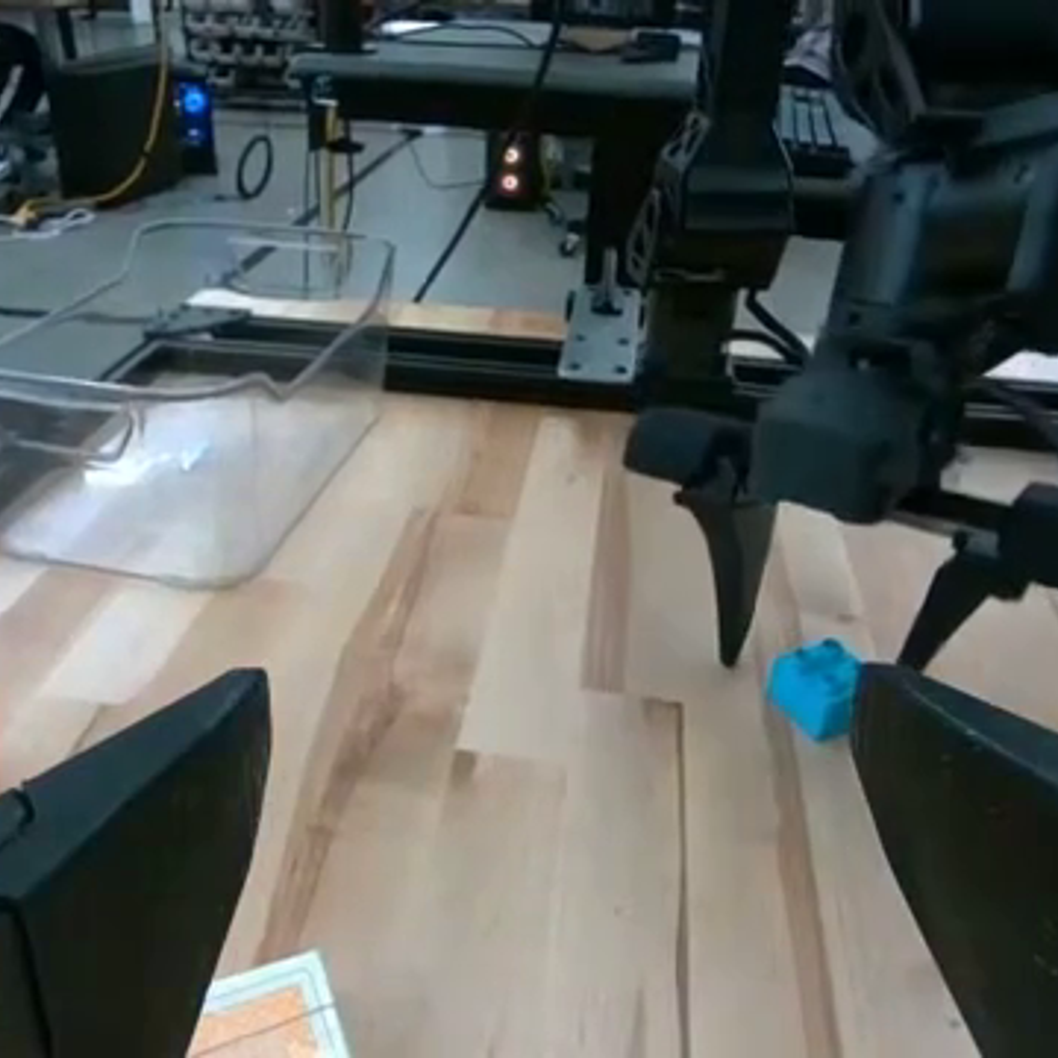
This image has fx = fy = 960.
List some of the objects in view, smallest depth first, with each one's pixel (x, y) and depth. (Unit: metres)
- small blue cube: [812, 686]; 0.374 m
- black computer case: [101, 104]; 3.701 m

